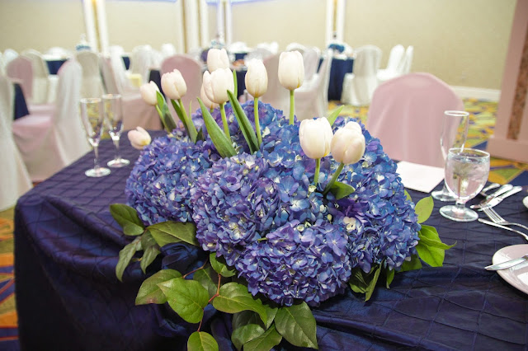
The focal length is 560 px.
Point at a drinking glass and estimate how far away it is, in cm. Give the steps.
Location: (450, 141)
Edges: (441, 200), (457, 111)
Apparent size = √((457 - 441)² + (200 - 111)²) = 90 px
Physical size ≈ 22.4 cm
Distance = focal length · physical size / apparent size = 560 · 22.4 / 90 = 139.4 cm
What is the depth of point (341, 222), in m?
0.920
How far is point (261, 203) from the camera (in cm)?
90.2
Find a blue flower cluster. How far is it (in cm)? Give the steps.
Location: (279, 208)
Edges: (133, 170), (415, 242)
Apparent size = √((415 - 133)² + (242 - 170)²) = 291 px
Physical size ≈ 48.3 cm
Distance = focal length · physical size / apparent size = 560 · 48.3 / 291 = 92.9 cm
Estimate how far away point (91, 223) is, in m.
1.283
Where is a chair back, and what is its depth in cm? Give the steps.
Location: (412, 117)
Edges: (403, 160), (421, 72)
Apparent size = √((421 - 403)² + (160 - 72)²) = 90 px
Physical size ≈ 31.9 cm
Distance = focal length · physical size / apparent size = 560 · 31.9 / 90 = 198.5 cm
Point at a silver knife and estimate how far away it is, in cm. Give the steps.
Location: (498, 198)
Edges: (473, 208), (521, 187)
Apparent size = √((521 - 473)² + (208 - 187)²) = 52 px
Physical size ≈ 12.2 cm
Distance = focal length · physical size / apparent size = 560 · 12.2 / 52 = 131.4 cm
